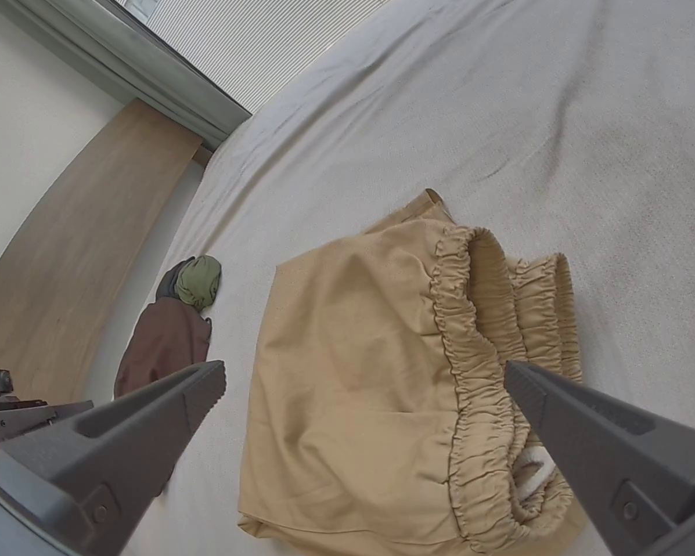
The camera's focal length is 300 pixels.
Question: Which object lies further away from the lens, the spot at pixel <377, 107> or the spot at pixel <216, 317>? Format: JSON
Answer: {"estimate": "spot at pixel <216, 317>"}

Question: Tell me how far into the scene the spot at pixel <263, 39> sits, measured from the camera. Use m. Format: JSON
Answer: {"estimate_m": 0.971}

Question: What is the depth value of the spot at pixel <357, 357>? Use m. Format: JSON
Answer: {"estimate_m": 0.212}

